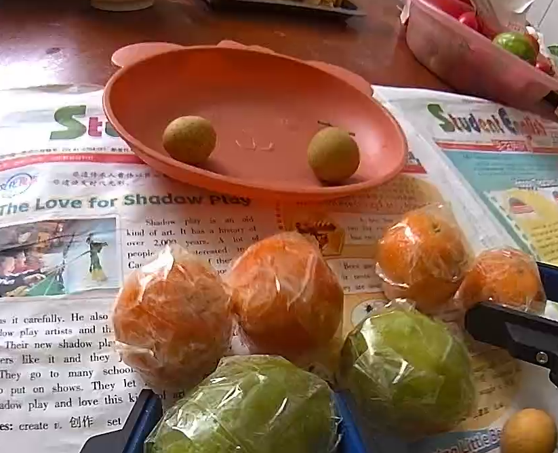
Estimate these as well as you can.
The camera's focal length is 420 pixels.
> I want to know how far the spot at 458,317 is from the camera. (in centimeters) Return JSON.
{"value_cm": 17.9}
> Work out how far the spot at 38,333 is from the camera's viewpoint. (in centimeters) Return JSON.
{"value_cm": 12.4}
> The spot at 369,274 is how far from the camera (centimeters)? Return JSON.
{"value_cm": 18.4}
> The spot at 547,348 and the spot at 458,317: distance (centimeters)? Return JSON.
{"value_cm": 5.0}
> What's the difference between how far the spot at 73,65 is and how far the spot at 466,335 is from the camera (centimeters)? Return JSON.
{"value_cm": 7.6}
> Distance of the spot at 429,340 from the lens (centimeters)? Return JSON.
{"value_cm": 12.1}
